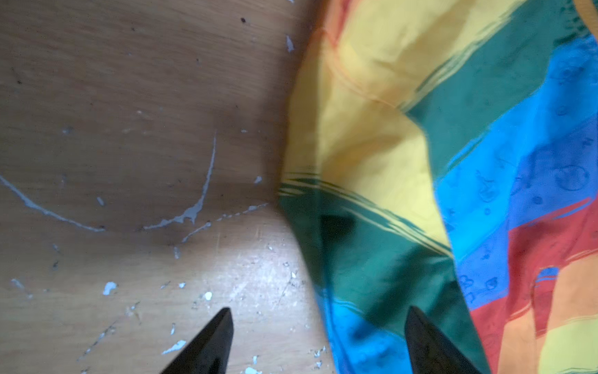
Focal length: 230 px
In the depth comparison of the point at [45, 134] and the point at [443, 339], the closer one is the point at [443, 339].
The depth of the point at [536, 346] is 8 inches.
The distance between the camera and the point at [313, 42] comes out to 5 inches.
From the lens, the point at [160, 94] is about 4 inches away.
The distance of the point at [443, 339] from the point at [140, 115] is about 6 inches.
